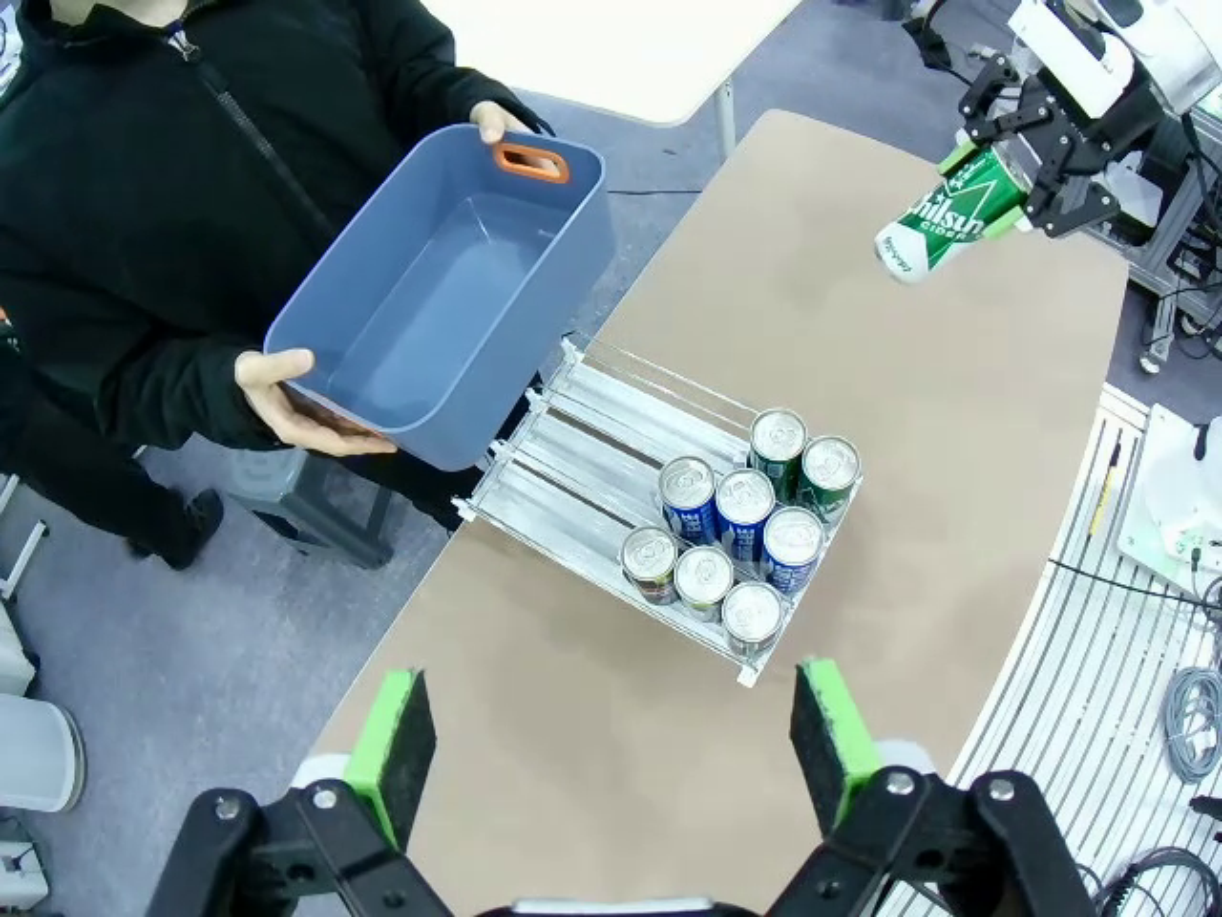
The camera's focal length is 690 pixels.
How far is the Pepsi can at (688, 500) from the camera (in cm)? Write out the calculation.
Physical size: about 4.5 cm
Endpoints: (661, 500), (713, 500)
Size in pixels = 713 - 661 = 52 px
Distance from the camera = focal length * physical size / size in pixels = 690 * 4.5 / 52 = 59.7 cm
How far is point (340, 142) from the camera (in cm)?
59.3
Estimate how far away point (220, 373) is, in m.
0.53
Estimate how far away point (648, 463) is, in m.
0.77
